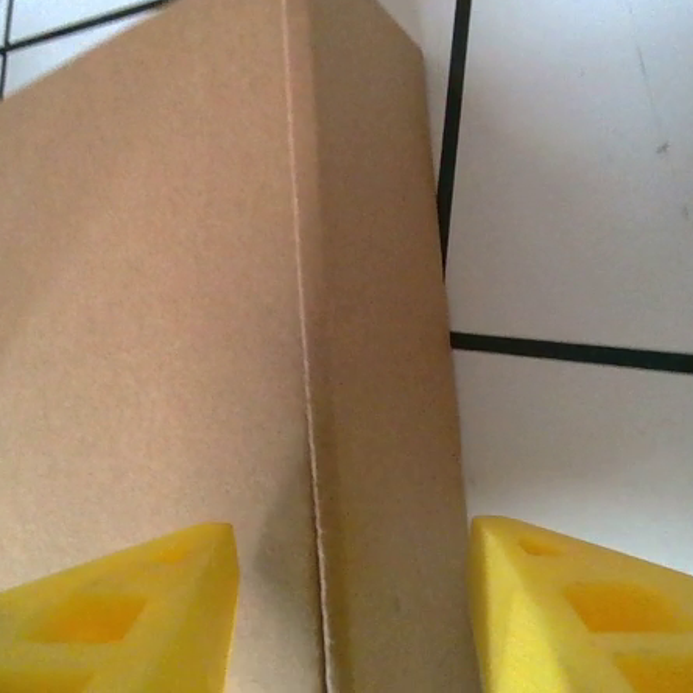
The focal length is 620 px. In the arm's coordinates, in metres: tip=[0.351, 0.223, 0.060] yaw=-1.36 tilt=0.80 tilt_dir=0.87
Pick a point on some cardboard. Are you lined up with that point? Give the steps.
Cardboard: at (168, 304)
Where the gripper would land, going straight down: (349, 552)
Offset right in the picture ≈ -0.034 m
Offset up in the picture ≈ 0.042 m
Picture right, in the arm's axes = (cos(yaw), sin(yaw)) = (cos(-1.36), sin(-1.36)) = (0.209, -0.978)
Picture up, in the arm's axes = (-sin(yaw), cos(yaw)) = (0.978, 0.209)
Move = offset right × picture right + offset up × picture up = -0.034 × (0.209, -0.978) + 0.042 × (0.978, 0.209) = (0.034, 0.042) m
Target = tip + move = (0.351, 0.223) + (0.034, 0.042) = (0.385, 0.265) m
Distance to move = √(0.034² + 0.042²) = 0.054 m
Lined up (within 0.02 m)? 0.054 ≥ 0.02, so no
